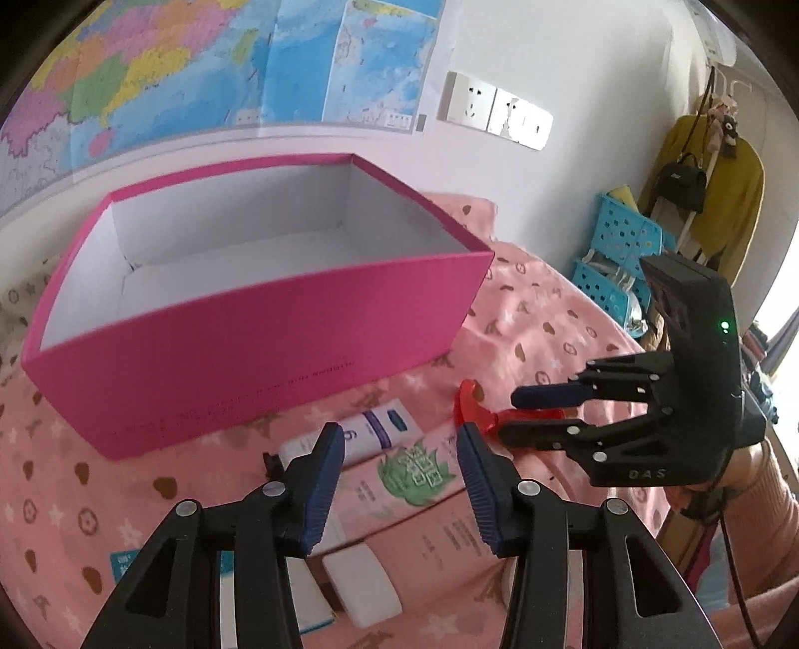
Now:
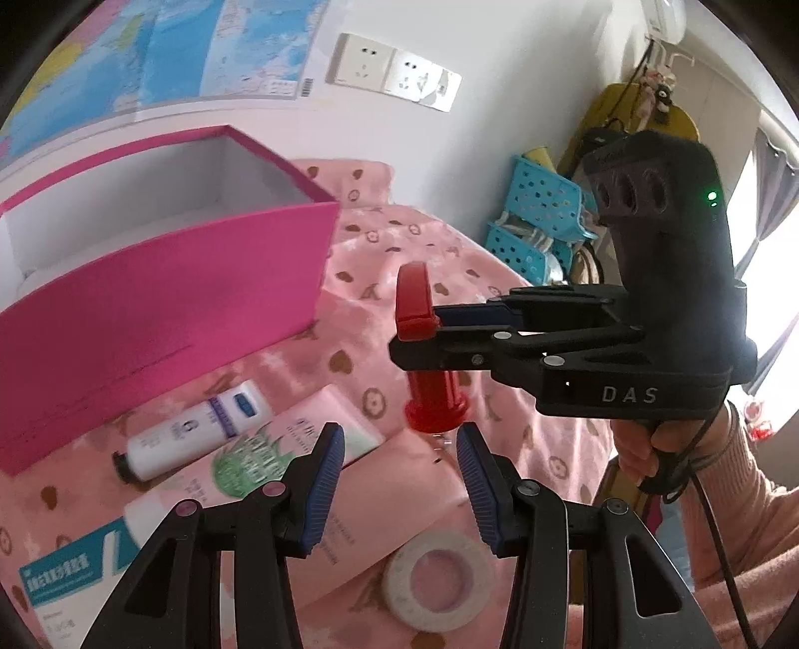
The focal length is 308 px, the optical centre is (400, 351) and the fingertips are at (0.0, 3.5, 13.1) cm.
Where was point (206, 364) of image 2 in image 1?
[349, 380]
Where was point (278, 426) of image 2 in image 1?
[431, 441]
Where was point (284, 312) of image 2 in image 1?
[432, 342]
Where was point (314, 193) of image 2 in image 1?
[467, 241]
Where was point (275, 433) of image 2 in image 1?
[430, 446]
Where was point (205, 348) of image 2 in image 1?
[349, 368]
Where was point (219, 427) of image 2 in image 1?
[376, 437]
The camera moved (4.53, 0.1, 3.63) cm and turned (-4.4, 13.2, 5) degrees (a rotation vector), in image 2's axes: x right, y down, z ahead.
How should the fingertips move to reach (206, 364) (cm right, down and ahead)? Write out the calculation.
Same point in image 1: (349, 380)
Lens distortion: too large to triangulate
Depth by eye: about 16.8 cm
Right of the camera: about -12.4 cm
Down from the camera: about 0.8 cm
Offset = (right, down, depth) - fingertips = (-12.4, 0.8, 16.8) - (0.0, 3.5, 13.1) = (-12.4, -2.7, 3.7) cm
If I closed now, would that point be between the fingertips? no
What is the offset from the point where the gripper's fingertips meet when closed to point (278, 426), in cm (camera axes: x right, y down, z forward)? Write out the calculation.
Same point in image 1: (431, 441)
Lens distortion: too large to triangulate
Depth by eye: about 15.1 cm
Right of the camera: about -6.5 cm
Down from the camera: about 4.0 cm
Offset = (right, down, depth) - fingertips = (-6.5, 4.0, 15.1) - (0.0, 3.5, 13.1) = (-6.5, 0.5, 2.0) cm
If I closed now, would that point be between the fingertips? no
